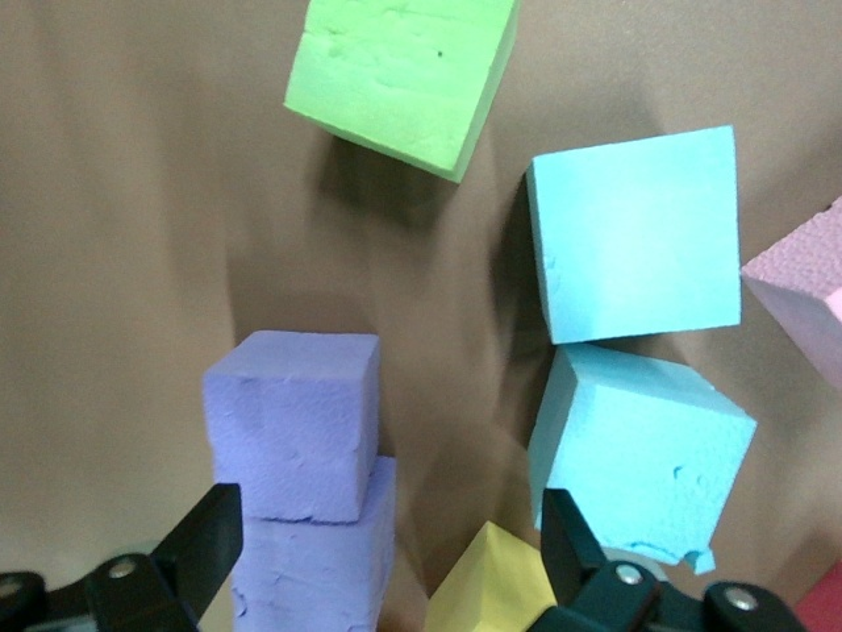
Which way would a fan aimed from the purple block seen at 291,398 at the yellow block seen at 495,591 push the air, left or right as seen by the camera? Right
Which side of the purple block seen at 291,398 would I tap, right or left as seen in the image, to move it farther from the yellow block seen at 495,591? Right
In this frame rotated by 180 degrees, is the light blue block seen at 636,217 to the left or right of the green block seen at 396,75? Left
